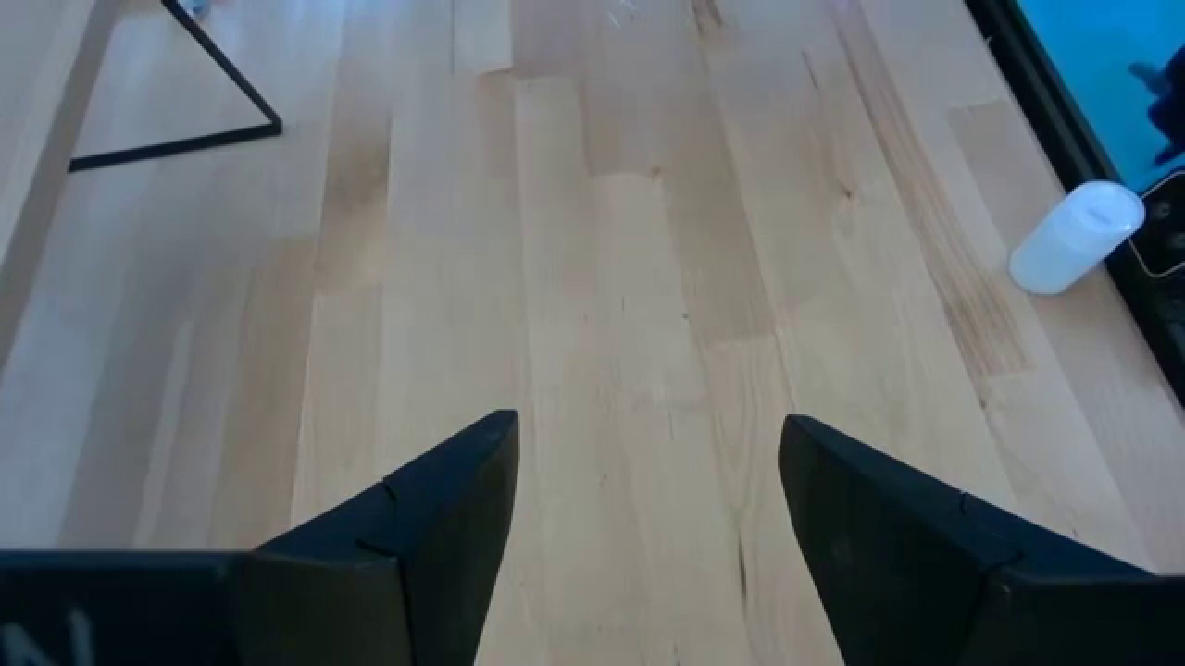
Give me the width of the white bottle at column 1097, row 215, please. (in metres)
approx. 0.03 metres
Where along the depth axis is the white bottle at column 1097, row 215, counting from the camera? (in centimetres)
approx. 28 centimetres
